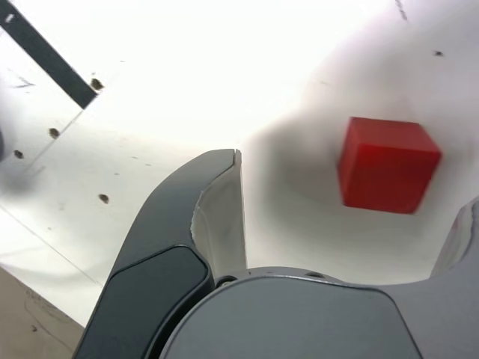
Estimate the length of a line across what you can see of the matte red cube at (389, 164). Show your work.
Physical size: about 5.4 cm
Opposite edges: (383, 210), (395, 121)
Size in the image = sqrt((395 - 383)^2 + (210 - 121)^2) = 90 px
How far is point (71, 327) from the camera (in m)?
2.21
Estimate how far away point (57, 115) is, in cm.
22.4
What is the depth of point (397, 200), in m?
0.16
